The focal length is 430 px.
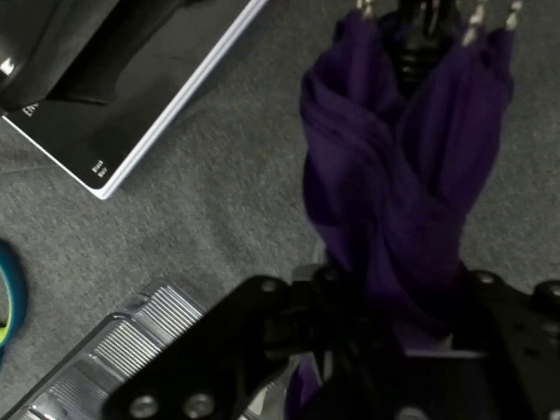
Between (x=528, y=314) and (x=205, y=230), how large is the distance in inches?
7.60

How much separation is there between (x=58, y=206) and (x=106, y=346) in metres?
0.106

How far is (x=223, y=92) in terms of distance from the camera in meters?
0.225

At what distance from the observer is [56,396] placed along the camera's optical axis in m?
0.335

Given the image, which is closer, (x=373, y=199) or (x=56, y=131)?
(x=373, y=199)

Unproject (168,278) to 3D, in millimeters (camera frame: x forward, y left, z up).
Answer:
(280, 71, -44)

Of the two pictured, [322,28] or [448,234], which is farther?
[322,28]

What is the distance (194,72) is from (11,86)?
0.241ft

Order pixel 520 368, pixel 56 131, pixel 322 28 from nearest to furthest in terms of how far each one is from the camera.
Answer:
pixel 520 368
pixel 322 28
pixel 56 131

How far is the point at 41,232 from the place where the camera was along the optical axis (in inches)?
11.17

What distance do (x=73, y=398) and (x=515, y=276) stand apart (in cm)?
32.3

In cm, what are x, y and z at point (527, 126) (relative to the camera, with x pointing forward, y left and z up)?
(20.6, -12.4, 4.2)

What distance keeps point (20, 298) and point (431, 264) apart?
284 millimetres

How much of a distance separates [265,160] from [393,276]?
0.130m

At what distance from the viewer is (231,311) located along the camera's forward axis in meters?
0.108

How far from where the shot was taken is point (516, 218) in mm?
226

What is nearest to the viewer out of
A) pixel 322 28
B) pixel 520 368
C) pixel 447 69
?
pixel 520 368

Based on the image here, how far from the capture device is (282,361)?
0.397 feet

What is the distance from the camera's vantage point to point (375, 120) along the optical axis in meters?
0.122

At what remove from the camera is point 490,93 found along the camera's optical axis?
11.3 centimetres

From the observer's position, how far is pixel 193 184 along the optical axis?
250 millimetres

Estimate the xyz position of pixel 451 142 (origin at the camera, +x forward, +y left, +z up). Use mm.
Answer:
(117, -48, 19)

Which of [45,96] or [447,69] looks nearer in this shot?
[447,69]
